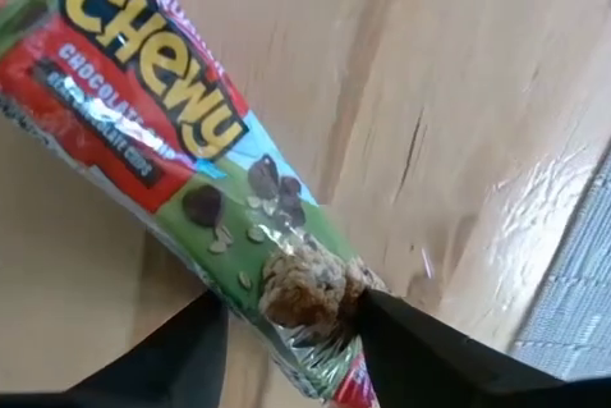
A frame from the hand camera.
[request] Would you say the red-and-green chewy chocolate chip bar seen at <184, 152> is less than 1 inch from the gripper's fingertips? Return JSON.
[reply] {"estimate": false}
